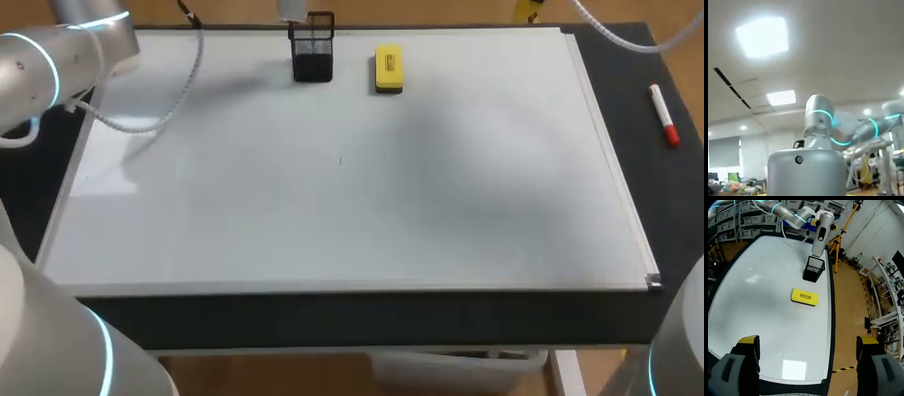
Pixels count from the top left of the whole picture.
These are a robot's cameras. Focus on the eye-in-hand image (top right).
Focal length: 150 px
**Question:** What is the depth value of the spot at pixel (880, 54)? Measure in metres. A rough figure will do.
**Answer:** Approx. 2.42 m

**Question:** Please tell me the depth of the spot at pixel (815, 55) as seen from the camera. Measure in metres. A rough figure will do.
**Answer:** Approx. 2.37 m

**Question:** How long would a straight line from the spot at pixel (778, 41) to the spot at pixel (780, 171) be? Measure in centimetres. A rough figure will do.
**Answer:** Approx. 199 cm

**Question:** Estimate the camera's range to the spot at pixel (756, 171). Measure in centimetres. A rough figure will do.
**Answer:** Approx. 413 cm

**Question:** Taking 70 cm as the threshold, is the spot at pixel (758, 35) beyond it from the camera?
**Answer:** Yes

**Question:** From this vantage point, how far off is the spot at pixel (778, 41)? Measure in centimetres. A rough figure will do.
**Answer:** Approx. 186 cm

